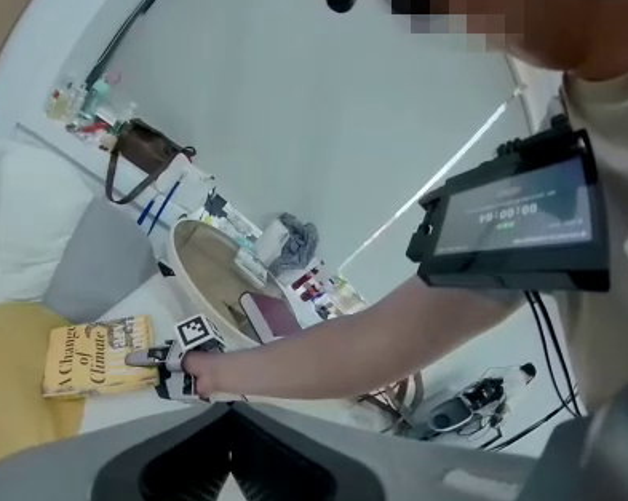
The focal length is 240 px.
> How much distance lies between the book near (98, 356) and the spot at (141, 114), point to point? Use a full sentence.
The estimated distance from the spot at (141, 114) to the book near (98, 356) is 1.140 meters.
> Estimate how far from the lens the book near (98, 356) is. Use a full sentence.
Judging by eye, the book near (98, 356) is 0.334 meters from the camera.
> What's the distance to the spot at (186, 358) from the camera position? Use a full sentence.
The estimated depth of the spot at (186, 358) from the camera is 0.340 meters.
> What distance separates the spot at (107, 347) from the spot at (186, 358)? Use a full sentence.
The 3D distance between the spot at (107, 347) and the spot at (186, 358) comes to 0.220 meters.
